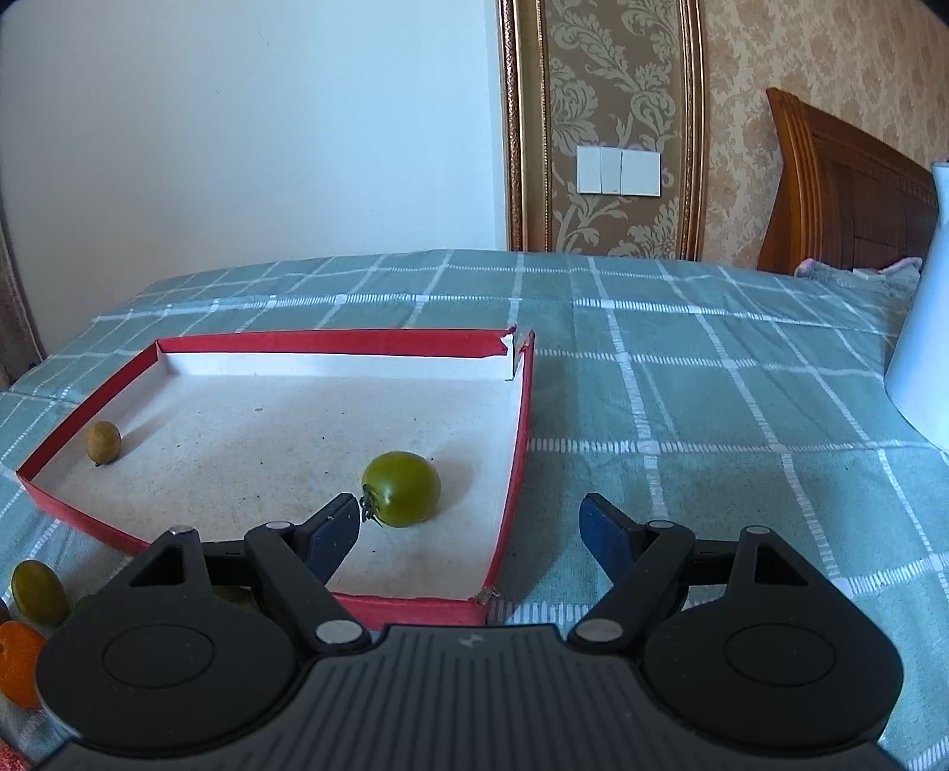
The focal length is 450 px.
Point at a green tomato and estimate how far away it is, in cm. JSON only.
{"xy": [404, 487], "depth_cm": 18.5}
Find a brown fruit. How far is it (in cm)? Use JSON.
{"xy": [102, 443], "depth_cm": 22.5}
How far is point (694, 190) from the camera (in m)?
0.750
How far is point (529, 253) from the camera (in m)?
0.554
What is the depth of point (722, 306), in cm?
40.4
